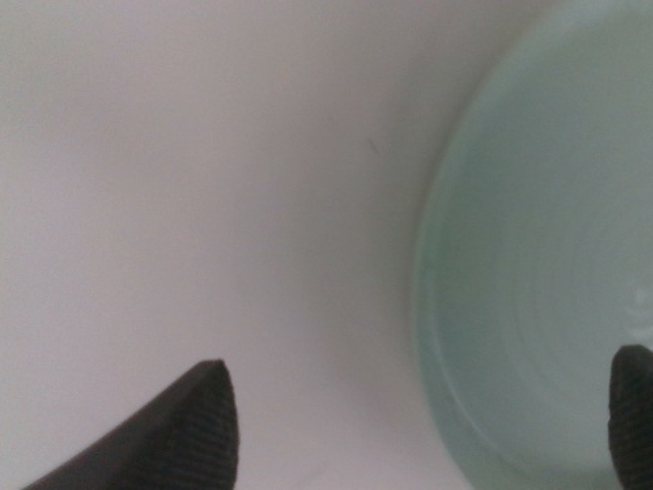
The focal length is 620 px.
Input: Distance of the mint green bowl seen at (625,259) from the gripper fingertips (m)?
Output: The Euclidean distance from the gripper fingertips to the mint green bowl seen at (625,259) is 0.112 m.
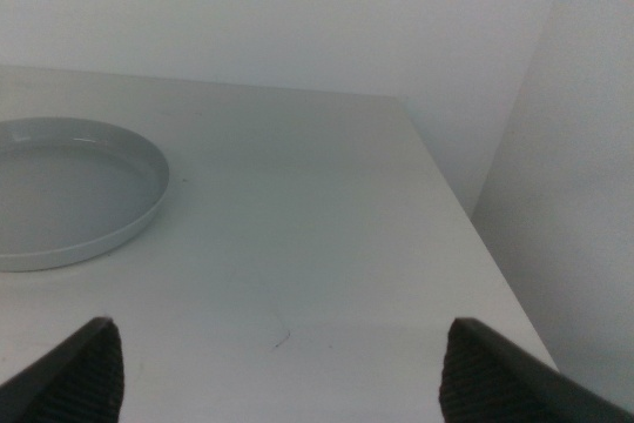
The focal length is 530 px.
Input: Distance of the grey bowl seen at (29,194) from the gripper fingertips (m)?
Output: The Euclidean distance from the gripper fingertips to the grey bowl seen at (29,194) is 0.333 m.
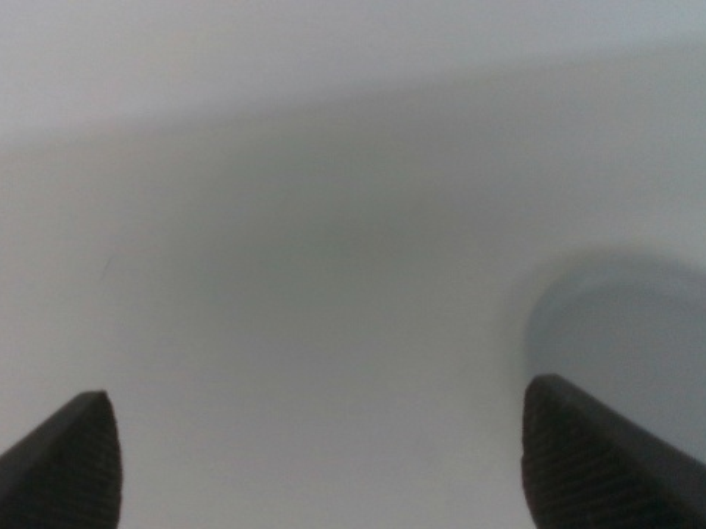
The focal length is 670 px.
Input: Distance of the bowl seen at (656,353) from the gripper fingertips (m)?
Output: The Euclidean distance from the gripper fingertips to the bowl seen at (656,353) is 0.428 m.
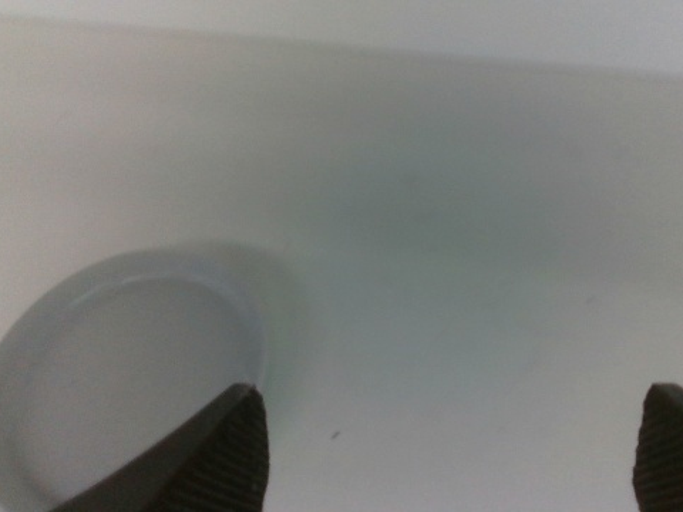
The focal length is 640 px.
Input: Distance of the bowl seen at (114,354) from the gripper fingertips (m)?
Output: The Euclidean distance from the gripper fingertips to the bowl seen at (114,354) is 0.398 m.
